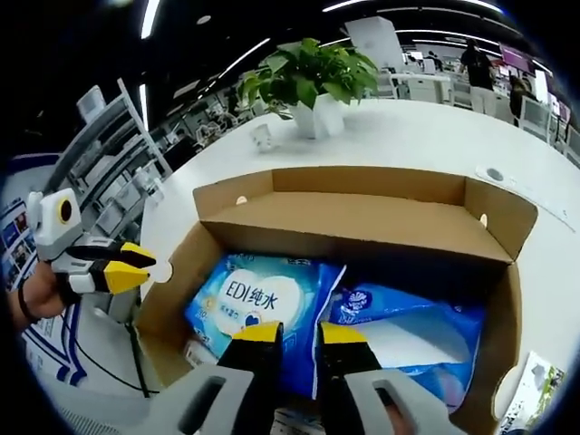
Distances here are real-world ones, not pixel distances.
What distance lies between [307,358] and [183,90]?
636.1 cm

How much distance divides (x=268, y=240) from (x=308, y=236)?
0.046 metres

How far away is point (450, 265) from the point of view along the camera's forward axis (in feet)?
0.291

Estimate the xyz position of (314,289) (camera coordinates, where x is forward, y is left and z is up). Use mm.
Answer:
(136, -11, -41)

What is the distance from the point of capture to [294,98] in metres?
0.388

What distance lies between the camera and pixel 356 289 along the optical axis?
0.123 meters

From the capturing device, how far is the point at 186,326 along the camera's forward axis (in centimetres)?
17.9

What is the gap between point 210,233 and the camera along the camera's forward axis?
8.41 inches

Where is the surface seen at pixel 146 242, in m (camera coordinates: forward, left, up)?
(0.472, 0.489, -0.030)

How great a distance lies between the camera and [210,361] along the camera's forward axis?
142mm

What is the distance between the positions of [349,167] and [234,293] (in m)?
0.210

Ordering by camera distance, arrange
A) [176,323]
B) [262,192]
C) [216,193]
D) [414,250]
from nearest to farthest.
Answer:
1. [414,250]
2. [176,323]
3. [216,193]
4. [262,192]

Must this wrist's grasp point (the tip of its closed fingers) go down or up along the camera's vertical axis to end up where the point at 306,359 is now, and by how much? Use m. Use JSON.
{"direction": "down", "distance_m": 0.026}

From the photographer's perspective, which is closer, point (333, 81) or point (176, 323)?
point (176, 323)

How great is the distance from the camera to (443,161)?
268 millimetres

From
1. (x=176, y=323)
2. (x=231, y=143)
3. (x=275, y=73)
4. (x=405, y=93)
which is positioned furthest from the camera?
(x=405, y=93)

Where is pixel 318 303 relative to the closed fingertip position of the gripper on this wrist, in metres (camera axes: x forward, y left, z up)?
(-0.005, -0.002, 0.008)

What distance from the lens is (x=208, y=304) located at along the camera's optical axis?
0.592 feet

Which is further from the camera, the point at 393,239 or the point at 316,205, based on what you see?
the point at 316,205

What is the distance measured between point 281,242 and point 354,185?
146 millimetres

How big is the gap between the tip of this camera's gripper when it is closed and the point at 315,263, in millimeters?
39

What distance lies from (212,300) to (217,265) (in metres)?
0.049

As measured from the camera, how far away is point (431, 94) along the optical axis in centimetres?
165.5

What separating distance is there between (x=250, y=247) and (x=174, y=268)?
3.57 inches

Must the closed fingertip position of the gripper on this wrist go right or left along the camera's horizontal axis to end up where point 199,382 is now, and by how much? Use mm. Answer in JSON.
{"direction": "left", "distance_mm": 45}

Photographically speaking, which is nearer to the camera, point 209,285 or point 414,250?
point 414,250

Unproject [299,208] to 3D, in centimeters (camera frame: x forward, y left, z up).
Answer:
(20.1, -0.1, 2.5)
